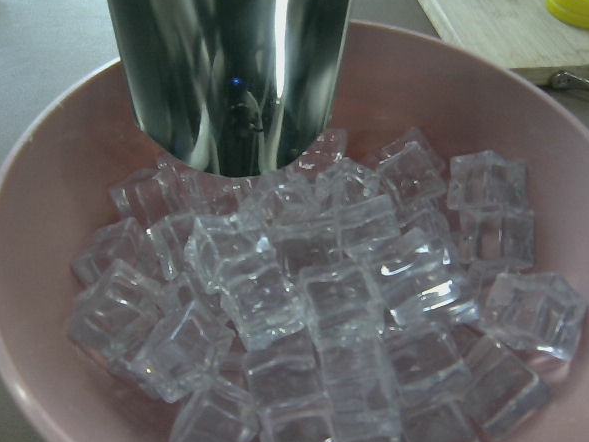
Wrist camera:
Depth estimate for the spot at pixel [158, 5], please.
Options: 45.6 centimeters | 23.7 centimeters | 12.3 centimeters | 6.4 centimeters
12.3 centimeters
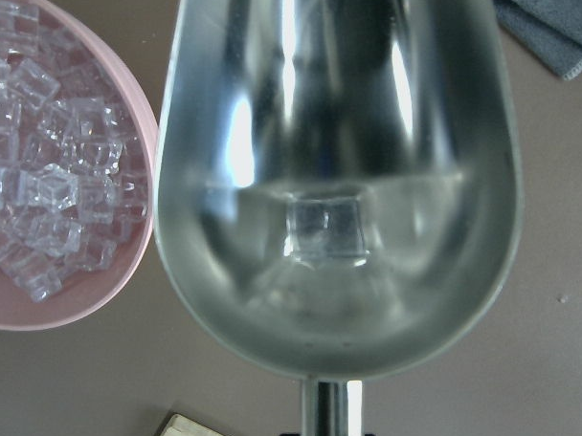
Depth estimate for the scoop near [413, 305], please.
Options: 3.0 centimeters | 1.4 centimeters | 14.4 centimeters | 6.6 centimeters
14.4 centimeters
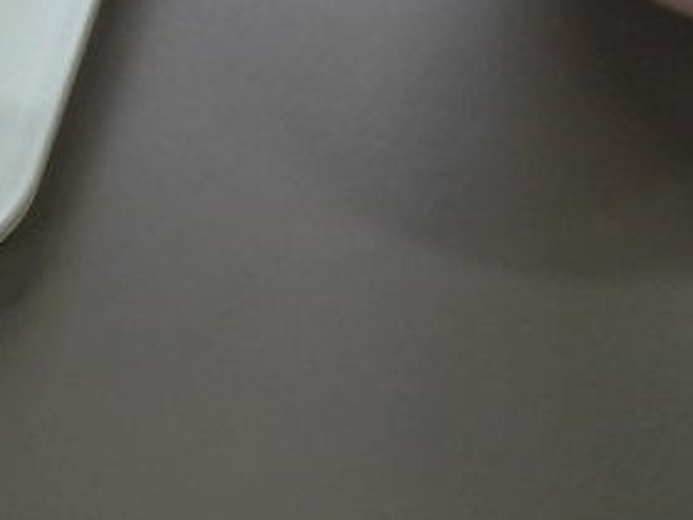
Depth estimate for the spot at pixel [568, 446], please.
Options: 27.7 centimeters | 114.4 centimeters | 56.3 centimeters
27.7 centimeters
